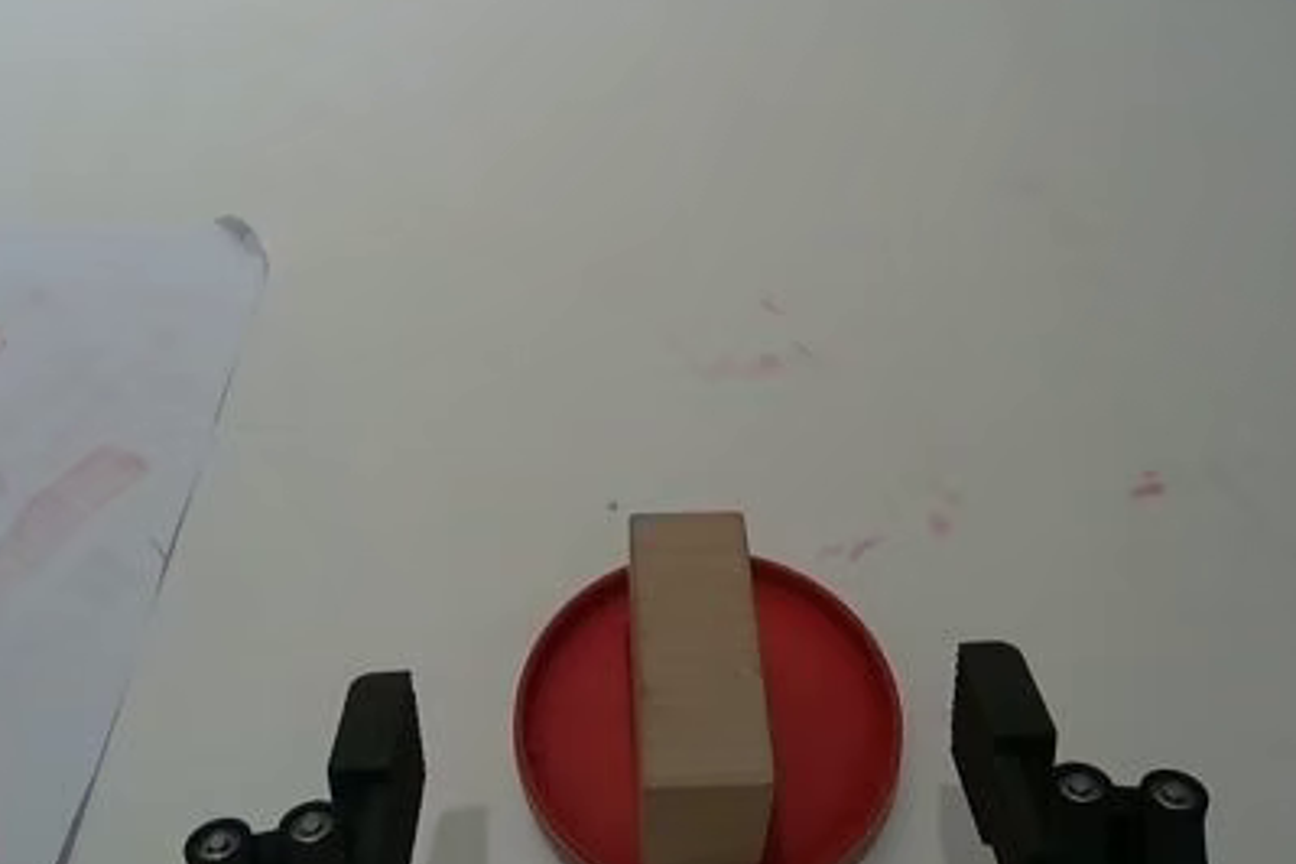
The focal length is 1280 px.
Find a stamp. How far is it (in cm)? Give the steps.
Location: (703, 686)
Edge pixels: (636, 697), (765, 691)
Apparent span = sqrt((765 - 636)^2 + (697 - 691)^2) = 129 px
Physical span ≈ 1.9 cm
Depth = focal length * physical span / apparent span = 1280 * 1.9 / 129 = 18.9 cm
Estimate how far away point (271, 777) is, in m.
0.217
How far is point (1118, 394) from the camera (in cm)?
27.0
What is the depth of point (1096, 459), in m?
0.259
